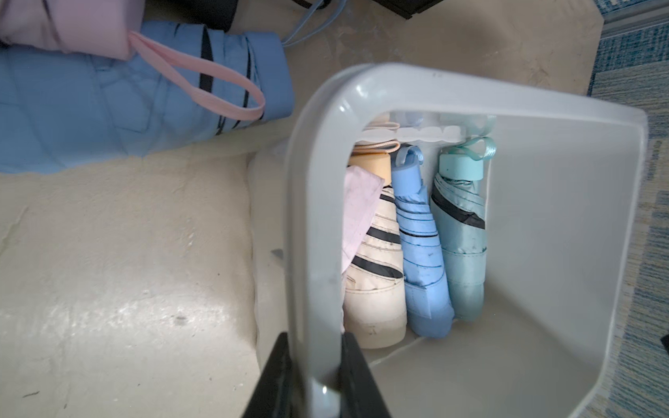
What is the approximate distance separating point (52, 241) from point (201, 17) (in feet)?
0.491

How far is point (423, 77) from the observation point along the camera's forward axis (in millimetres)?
77

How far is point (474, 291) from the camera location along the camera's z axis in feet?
0.890

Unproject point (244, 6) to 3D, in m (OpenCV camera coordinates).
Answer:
(-0.063, -0.132, 0.175)

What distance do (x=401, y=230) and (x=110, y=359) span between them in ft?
0.730

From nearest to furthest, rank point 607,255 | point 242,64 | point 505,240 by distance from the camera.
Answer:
point 242,64 → point 607,255 → point 505,240

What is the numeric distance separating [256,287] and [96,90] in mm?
151

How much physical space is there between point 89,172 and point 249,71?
10.9 centimetres

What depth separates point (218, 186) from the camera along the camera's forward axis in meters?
0.186

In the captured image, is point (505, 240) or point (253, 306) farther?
point (505, 240)

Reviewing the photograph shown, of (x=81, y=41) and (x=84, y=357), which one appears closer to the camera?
(x=81, y=41)

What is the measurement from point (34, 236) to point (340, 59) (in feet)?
0.767

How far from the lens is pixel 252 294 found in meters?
0.214

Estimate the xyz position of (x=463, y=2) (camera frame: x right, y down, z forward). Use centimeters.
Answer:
(14.2, -21.5, 29.2)

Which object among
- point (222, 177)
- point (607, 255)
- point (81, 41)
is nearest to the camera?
point (81, 41)

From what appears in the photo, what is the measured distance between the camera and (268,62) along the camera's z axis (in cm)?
16.3

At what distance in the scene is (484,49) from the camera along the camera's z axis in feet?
1.072

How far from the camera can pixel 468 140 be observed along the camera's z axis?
0.815ft

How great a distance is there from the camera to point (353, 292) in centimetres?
20.8

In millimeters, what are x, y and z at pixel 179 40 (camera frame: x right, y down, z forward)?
(-83, -85, 133)

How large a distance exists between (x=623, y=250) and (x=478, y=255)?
0.098m

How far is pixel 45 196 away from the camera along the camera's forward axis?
13.7 cm

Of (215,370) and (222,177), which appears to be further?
(215,370)
